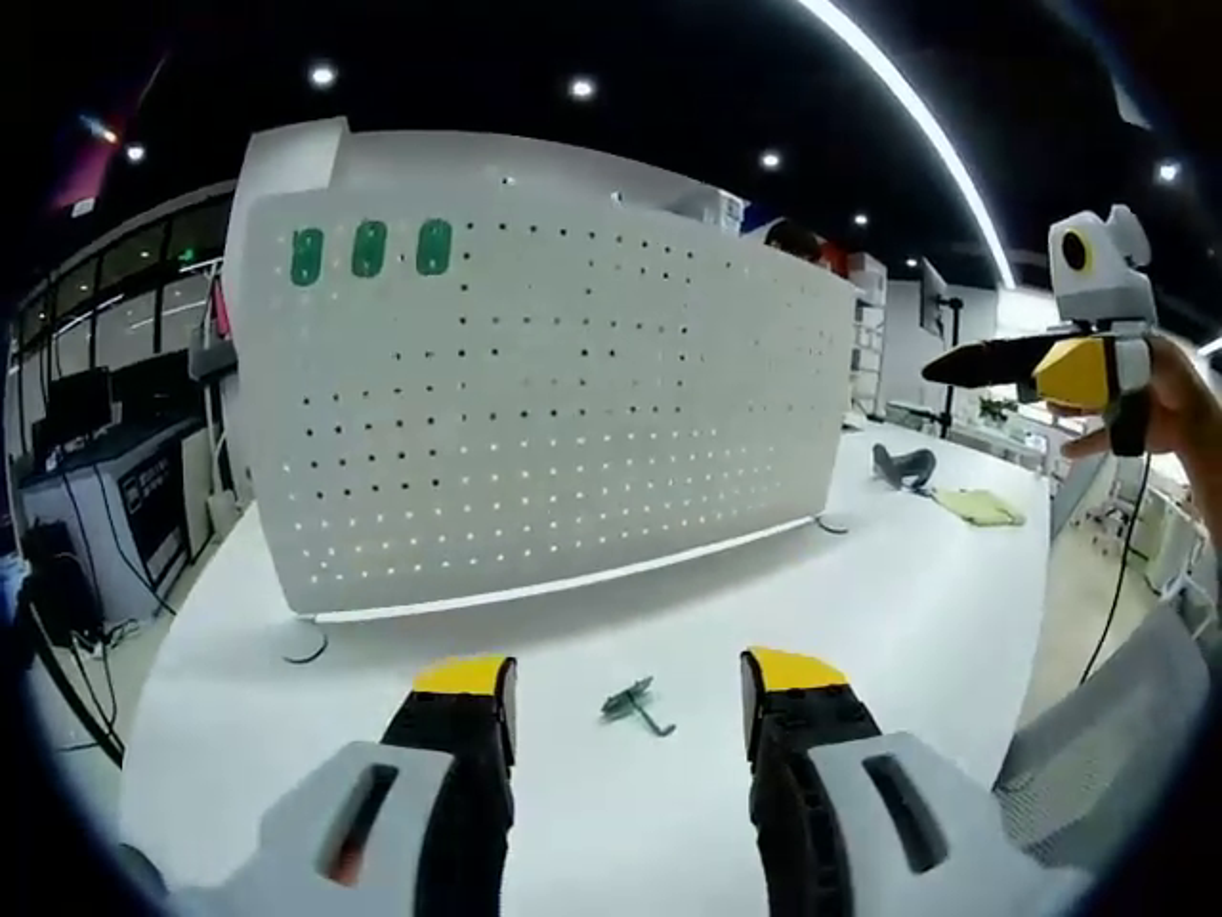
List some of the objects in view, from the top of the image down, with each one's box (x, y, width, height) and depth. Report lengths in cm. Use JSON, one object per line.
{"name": "white pegboard", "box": [233, 176, 620, 437], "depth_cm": 29.7}
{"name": "green oval plastic piece", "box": [416, 218, 37, 59], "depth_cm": 24.4}
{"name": "green oval plastic piece", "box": [351, 220, 37, 59], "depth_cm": 22.1}
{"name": "black computer monitor", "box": [918, 258, 29, 84], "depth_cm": 142.7}
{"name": "white shelf", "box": [850, 298, 36, 117], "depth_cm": 387.0}
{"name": "dark gray plastic object", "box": [873, 443, 63, 48], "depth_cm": 78.4}

